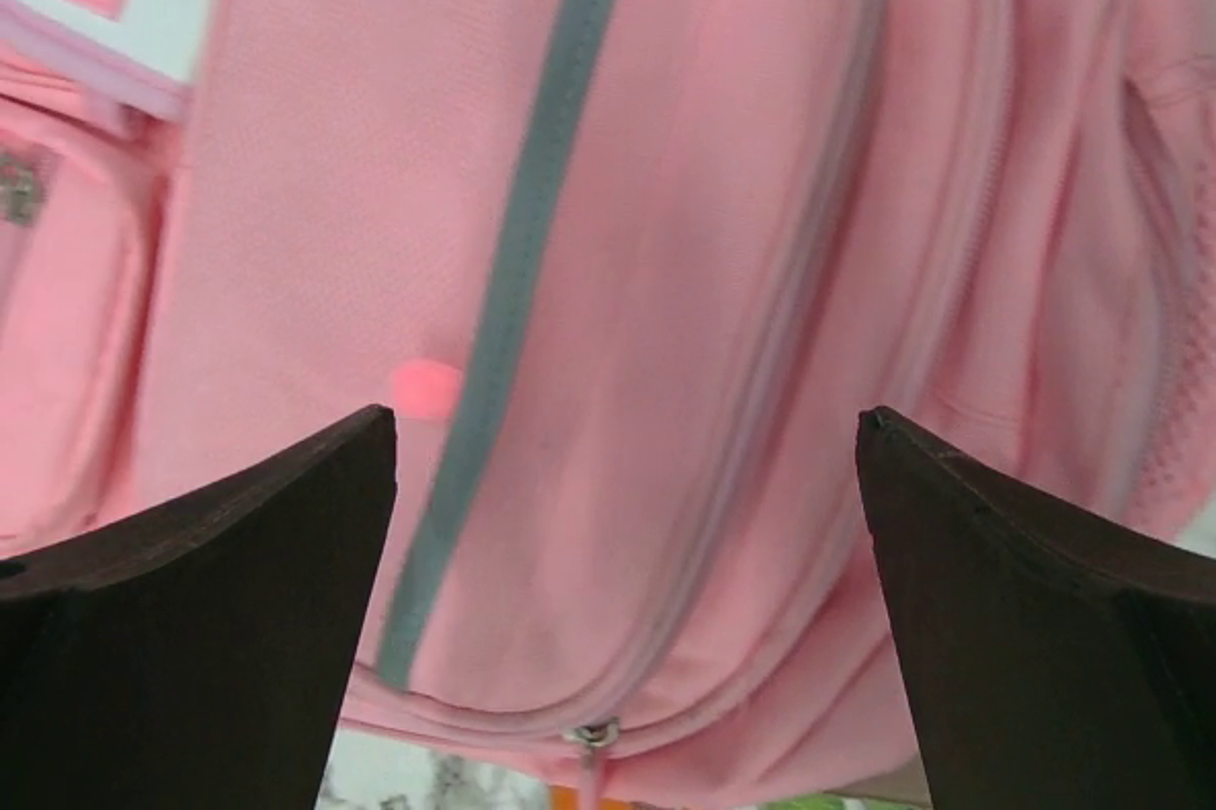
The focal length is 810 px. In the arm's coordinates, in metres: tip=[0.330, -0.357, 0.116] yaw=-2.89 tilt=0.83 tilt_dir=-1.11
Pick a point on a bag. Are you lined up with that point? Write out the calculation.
Bag: pixel (626, 152)
Going straight down, the gripper lands at: (645, 415)
Gap right in the picture ≈ -0.004 m
Gap up in the picture ≈ 0.053 m
Picture right, in the arm's axes = (cos(yaw), sin(yaw)) = (cos(-2.89), sin(-2.89)) = (-0.969, -0.249)
Picture up, in the arm's axes = (-sin(yaw), cos(yaw)) = (0.249, -0.969)
Move = gap right × picture right + gap up × picture up = -0.004 × (-0.969, -0.249) + 0.053 × (0.249, -0.969) = (0.017, -0.050) m
Target = tip + move = (0.330, -0.357) + (0.017, -0.050) = (0.347, -0.407) m
Length of the move = √(0.017² + (-0.050)²) = 0.053 m
Lined up (within 0.02 m)? 0.053 ≥ 0.02, so no
